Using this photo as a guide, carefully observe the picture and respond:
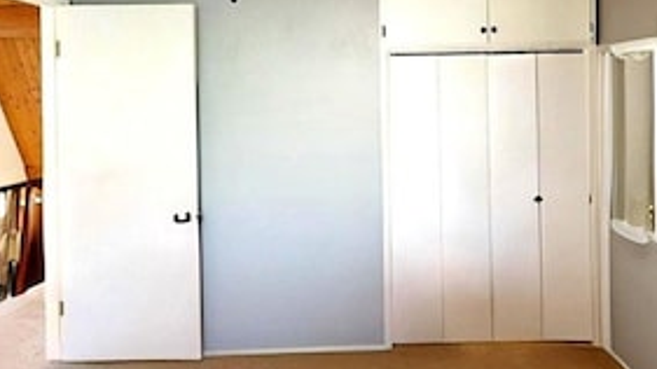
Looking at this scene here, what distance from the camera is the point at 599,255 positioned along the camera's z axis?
11.8ft

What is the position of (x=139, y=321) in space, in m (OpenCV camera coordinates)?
(-1.07, 0.79, 3.85)

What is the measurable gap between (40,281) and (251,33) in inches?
128

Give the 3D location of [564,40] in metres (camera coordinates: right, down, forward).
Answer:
(1.41, -0.85, 3.58)

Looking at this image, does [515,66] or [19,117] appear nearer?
[515,66]

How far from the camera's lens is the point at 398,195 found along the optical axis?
379 cm

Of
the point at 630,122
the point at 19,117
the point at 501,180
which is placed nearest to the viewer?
the point at 630,122

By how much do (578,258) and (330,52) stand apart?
6.37 ft

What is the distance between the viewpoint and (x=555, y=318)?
12.1 ft

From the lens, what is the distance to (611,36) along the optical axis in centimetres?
338

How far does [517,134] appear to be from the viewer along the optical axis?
3694mm

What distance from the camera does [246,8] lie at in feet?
12.5

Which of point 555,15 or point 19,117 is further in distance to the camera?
point 19,117

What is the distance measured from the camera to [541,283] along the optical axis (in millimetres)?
3712

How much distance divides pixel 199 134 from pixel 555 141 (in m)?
2.13

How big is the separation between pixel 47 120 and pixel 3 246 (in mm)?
2090

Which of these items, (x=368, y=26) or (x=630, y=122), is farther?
(x=368, y=26)

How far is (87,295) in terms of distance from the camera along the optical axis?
3865mm

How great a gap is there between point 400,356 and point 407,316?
0.82ft

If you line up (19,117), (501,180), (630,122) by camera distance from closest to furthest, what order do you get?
(630,122) < (501,180) < (19,117)

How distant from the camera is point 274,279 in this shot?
12.7ft

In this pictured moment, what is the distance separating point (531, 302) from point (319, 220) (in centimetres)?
138

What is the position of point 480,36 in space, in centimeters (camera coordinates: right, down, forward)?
(91, -88, 364)
